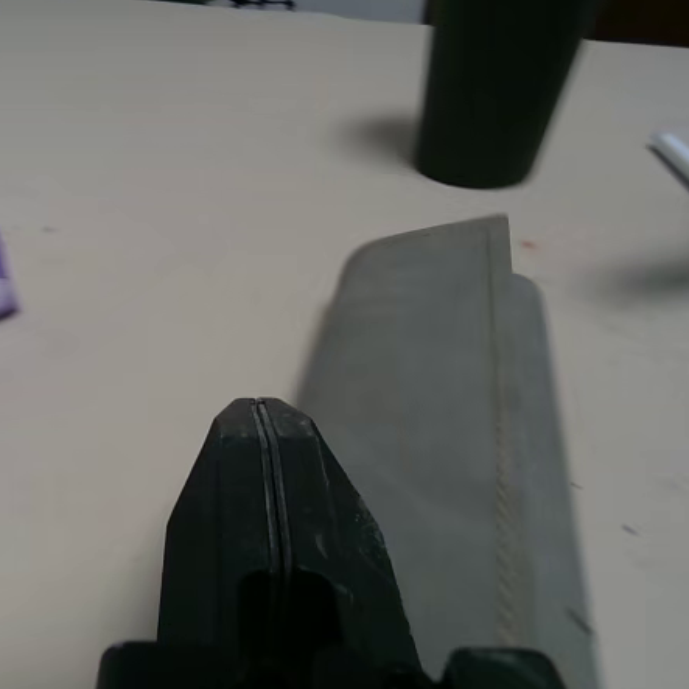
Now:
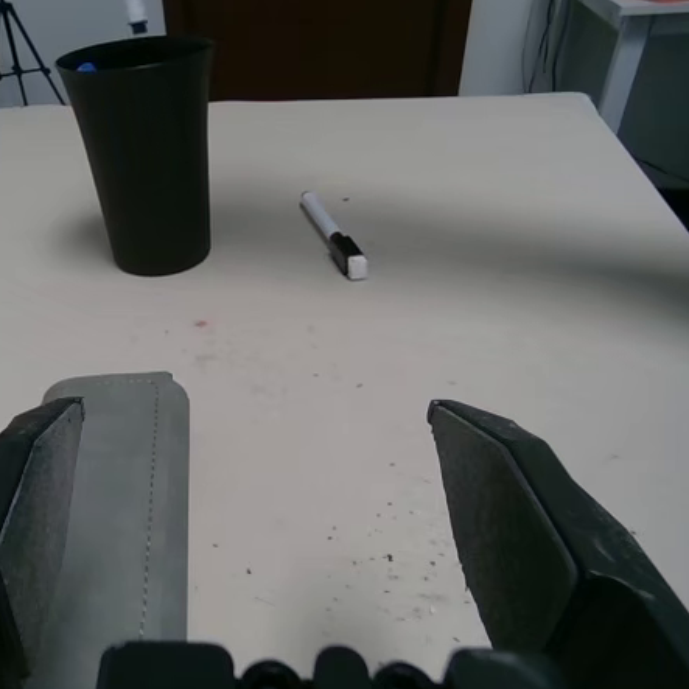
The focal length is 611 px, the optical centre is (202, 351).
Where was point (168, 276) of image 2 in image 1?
[476, 189]
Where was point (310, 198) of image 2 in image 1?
[673, 142]
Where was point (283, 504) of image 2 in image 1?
[666, 463]
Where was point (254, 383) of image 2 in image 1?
[606, 320]
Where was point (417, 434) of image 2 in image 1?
out of view
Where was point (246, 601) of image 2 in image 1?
[623, 560]
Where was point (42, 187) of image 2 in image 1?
[323, 84]
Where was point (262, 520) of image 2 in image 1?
[635, 473]
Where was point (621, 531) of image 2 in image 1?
on the gripper
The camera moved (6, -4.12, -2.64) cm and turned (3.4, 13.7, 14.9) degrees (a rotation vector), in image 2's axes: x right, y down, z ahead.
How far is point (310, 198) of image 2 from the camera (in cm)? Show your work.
In image 1: (673, 142)
Lens distortion: small
With the camera's turn undone = (673, 142) rotated by (-3.4, -13.7, -14.9) degrees = (416, 125)
Shift in x = 416 - 310 = 106 px
Pixels from centre = 416 - 202 = 214 px
Depth = (focal length × move right - pixels from centre × move ahead) / shift = (611 × 6 - 214 × (-2.64)) / 106 = (3666 - (-564.96)) / 106 = 4230.96 / 106 = 39.9 cm
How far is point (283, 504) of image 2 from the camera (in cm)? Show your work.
In image 1: (666, 463)
Lens distortion: small
With the camera's turn undone = (666, 463) rotated by (-3.4, -13.7, -14.9) degrees = (486, 392)
Shift in x = 486 - 283 = 203 px
Pixels from centre = 486 - 202 = 284 px
Depth = (focal length × move right - pixels from centre × move ahead) / shift = (611 × 6 - 284 × (-2.64)) / 203 = (3666 - (-749.76)) / 203 = 4415.76 / 203 = 21.8 cm
